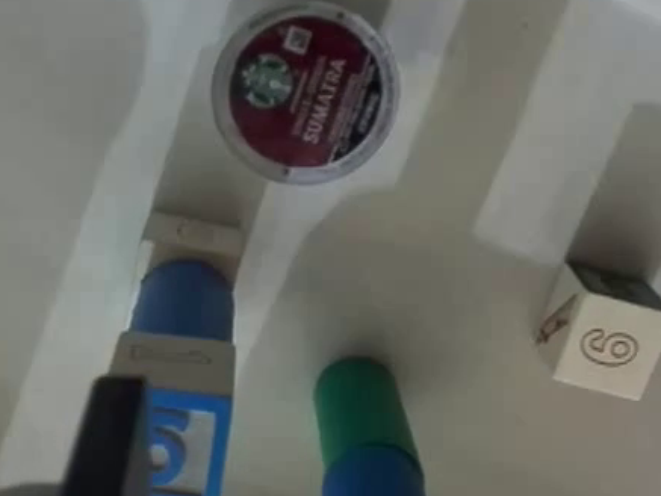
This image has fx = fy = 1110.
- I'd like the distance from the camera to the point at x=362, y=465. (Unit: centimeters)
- 30.6 cm
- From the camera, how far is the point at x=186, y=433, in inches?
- 9.6 in
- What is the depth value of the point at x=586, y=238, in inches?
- 14.3 in
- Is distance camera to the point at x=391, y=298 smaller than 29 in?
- yes
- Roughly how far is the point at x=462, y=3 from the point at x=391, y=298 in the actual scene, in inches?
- 3.7 in
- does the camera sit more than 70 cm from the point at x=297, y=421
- no
